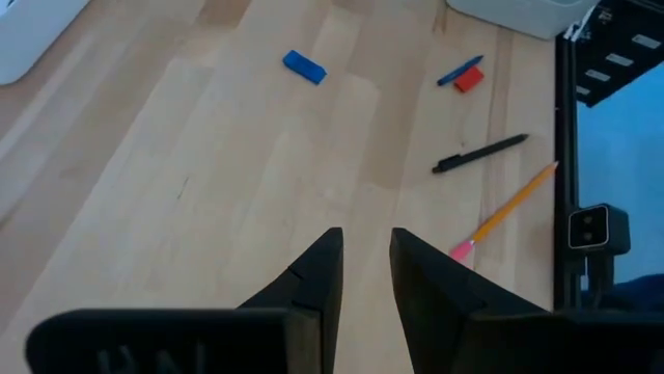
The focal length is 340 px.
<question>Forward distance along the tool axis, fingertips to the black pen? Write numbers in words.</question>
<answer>Twenty-seven centimetres</answer>
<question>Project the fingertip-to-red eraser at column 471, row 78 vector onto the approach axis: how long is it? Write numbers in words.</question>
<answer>Thirty-six centimetres</answer>
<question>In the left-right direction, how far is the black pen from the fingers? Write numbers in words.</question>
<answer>Right: twelve centimetres</answer>
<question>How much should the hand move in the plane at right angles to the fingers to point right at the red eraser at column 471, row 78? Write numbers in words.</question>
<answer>Right: seventeen centimetres and up: four centimetres</answer>
